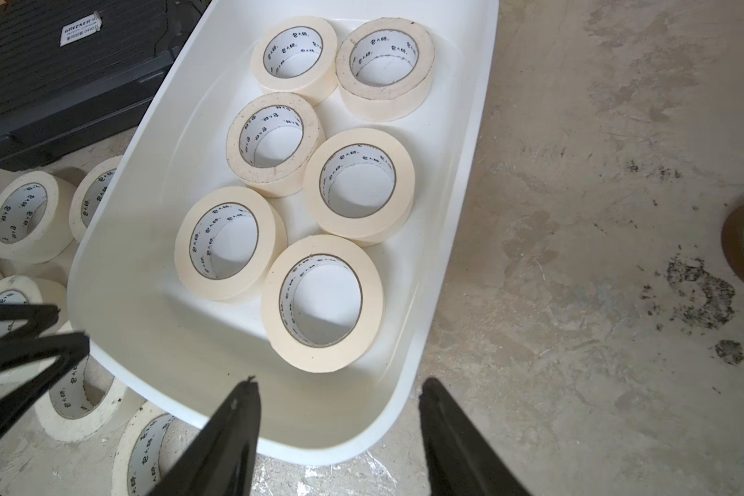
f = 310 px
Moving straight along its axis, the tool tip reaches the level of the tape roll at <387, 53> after 15.4 inches.
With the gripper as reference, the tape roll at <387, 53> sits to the right.
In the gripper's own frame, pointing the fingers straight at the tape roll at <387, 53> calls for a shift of 2.6 inches to the right and 3.7 inches up.
